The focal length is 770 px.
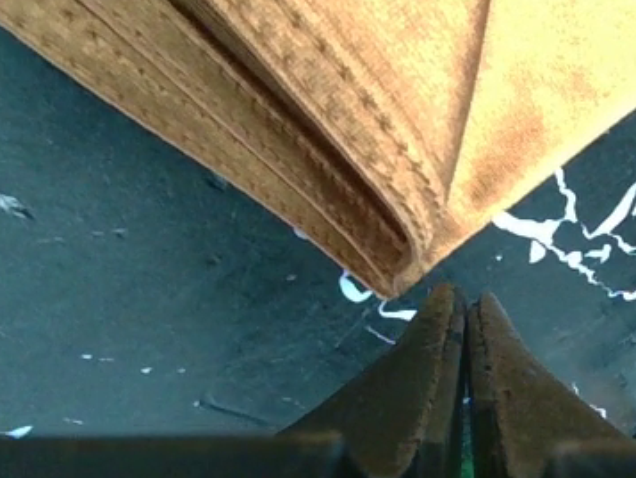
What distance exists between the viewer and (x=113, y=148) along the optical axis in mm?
121

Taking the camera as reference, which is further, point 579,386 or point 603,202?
point 579,386

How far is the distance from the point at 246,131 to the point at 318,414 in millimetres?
48

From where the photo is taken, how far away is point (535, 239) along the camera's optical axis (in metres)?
0.172

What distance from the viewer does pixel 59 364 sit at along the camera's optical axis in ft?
0.492

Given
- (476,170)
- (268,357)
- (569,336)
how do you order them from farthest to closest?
(569,336) → (268,357) → (476,170)

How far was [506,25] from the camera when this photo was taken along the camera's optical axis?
0.121m

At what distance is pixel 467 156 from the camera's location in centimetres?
13.6

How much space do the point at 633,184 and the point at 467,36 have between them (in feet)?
0.248

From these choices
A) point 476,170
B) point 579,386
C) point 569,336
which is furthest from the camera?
point 579,386

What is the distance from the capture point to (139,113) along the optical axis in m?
0.111

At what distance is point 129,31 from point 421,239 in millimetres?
61

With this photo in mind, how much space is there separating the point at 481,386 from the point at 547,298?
4.18 inches

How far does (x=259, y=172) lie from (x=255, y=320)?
0.043 meters

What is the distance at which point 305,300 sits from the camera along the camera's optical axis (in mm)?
160

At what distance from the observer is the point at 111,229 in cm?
13.1

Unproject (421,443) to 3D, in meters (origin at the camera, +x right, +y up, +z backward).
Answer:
(0.010, -0.019, -0.074)

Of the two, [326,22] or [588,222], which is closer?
[326,22]

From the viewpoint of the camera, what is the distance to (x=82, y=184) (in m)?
0.124

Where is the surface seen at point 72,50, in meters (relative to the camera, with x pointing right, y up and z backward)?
(-0.030, 0.023, -0.102)

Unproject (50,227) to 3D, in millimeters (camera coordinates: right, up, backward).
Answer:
(-40, 2, -127)

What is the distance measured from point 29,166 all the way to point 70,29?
26mm

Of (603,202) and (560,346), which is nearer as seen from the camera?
(603,202)
